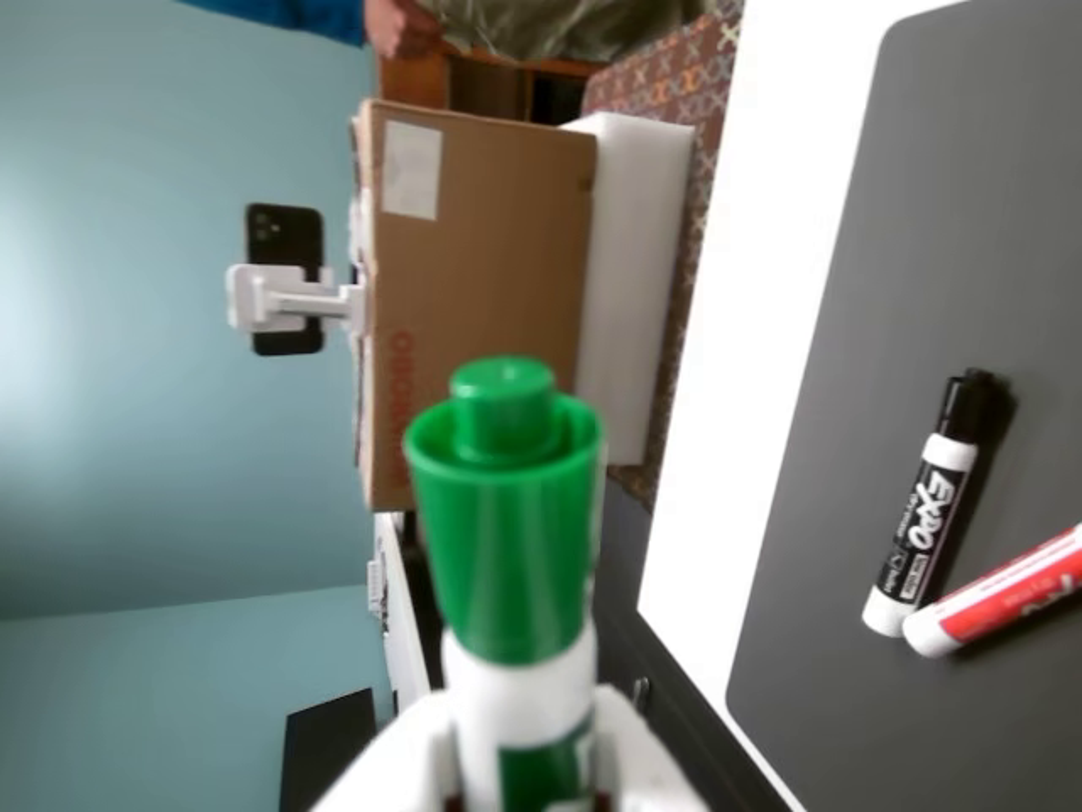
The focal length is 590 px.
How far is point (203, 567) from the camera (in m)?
3.065
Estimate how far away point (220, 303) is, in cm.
259.7
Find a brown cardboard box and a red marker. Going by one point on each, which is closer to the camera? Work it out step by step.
Brown cardboard box: at (479, 202), depth ≈ 62.6 cm
Red marker: at (1042, 576), depth ≈ 20.7 cm
Depths: 20.7 < 62.6
Answer: red marker
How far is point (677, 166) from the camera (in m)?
0.646
